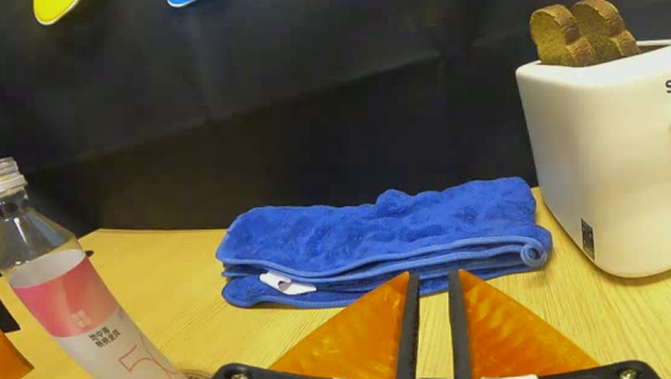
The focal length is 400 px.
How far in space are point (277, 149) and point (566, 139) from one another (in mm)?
341

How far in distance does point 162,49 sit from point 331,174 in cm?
30.3

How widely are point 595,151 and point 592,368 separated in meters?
0.17

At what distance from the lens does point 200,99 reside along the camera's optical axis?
1.602ft

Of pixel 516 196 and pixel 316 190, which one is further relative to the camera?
pixel 316 190

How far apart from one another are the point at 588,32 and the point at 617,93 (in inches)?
4.82

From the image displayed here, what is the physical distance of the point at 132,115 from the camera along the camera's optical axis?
1.786ft

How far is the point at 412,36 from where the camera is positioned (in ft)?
1.25

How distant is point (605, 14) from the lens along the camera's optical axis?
21.1 centimetres

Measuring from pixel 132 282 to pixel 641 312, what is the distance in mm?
527

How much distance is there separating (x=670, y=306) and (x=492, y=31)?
13.61 inches

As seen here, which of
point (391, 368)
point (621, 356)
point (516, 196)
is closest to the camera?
point (391, 368)

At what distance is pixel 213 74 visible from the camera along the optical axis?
465mm

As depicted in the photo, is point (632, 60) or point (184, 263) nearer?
point (632, 60)

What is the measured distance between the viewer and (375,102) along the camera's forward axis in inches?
16.71

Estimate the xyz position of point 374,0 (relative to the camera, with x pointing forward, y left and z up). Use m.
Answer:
(0.375, -0.035, 0.228)

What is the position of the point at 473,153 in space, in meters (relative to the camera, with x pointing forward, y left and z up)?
(0.422, -0.155, 0.043)

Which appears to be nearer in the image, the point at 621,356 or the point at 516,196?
the point at 621,356

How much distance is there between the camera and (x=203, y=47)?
45.5 centimetres

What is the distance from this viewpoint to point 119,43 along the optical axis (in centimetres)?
50.1

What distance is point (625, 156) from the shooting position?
17.5cm

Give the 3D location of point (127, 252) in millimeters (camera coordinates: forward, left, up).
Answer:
(573, 340, -132)

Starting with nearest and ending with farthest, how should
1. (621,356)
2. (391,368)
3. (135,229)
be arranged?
(391,368) → (621,356) → (135,229)
